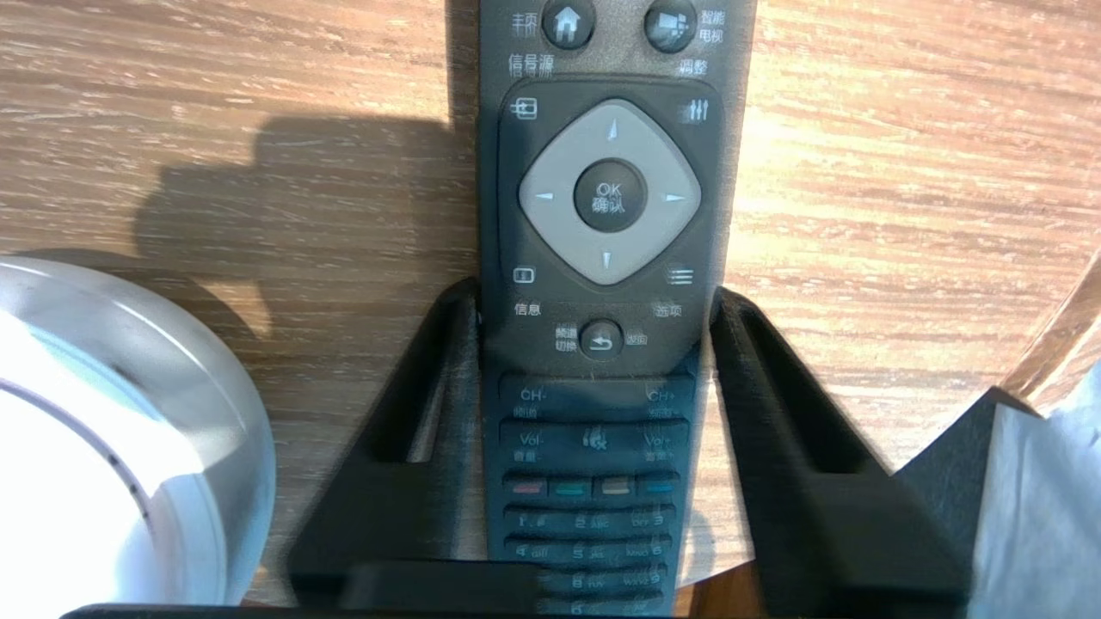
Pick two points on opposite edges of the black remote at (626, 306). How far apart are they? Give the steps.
True size ≈ 4.1 cm
Endpoints: (482, 304), (709, 308)
Apparent size = sqrt((709 - 482)^2 + (308 - 304)^2) = 227 px
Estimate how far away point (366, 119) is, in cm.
12.0
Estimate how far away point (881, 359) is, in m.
0.157
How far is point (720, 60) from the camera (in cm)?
8.9
